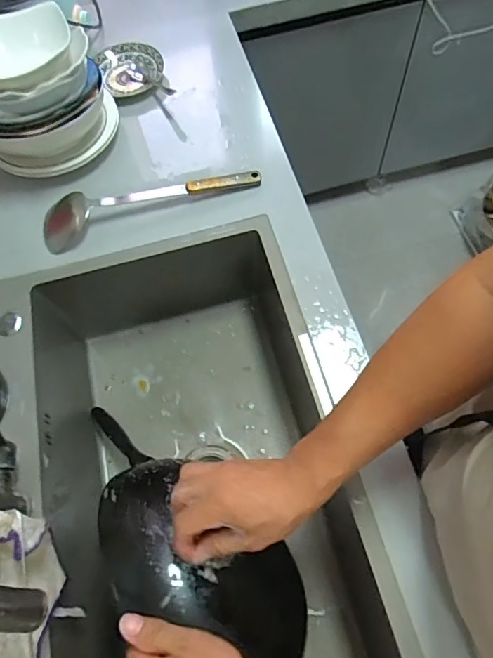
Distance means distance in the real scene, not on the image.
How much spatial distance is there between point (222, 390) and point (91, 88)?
0.555m

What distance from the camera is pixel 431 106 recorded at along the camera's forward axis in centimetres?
157.7

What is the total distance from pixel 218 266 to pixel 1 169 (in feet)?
1.359

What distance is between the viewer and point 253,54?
1.187 m

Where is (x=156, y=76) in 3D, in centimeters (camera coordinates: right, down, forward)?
(-17.8, -50.1, 89.8)

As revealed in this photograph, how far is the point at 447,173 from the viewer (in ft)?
5.862

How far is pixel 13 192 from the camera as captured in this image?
0.814m

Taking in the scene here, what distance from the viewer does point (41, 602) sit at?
1.036 feet

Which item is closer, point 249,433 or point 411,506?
point 411,506

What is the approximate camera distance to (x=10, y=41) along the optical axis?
2.278ft

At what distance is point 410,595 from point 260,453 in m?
0.327

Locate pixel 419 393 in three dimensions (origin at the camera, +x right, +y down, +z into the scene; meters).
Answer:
(0.147, 0.053, 0.402)

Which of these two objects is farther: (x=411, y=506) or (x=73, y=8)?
(x=73, y=8)

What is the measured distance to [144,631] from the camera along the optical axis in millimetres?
437

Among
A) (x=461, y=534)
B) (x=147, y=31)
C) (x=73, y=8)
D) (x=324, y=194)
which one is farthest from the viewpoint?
(x=324, y=194)

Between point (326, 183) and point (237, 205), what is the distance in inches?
47.60

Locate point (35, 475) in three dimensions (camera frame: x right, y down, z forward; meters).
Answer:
(-0.271, 0.185, 0.622)

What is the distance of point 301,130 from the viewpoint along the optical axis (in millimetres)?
1573

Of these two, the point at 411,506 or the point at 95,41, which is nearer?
the point at 411,506

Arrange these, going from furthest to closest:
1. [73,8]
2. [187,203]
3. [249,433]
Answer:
1. [73,8]
2. [249,433]
3. [187,203]

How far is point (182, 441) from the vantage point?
841 millimetres

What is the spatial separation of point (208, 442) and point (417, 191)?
54.21 inches

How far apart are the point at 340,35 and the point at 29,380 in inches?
43.33
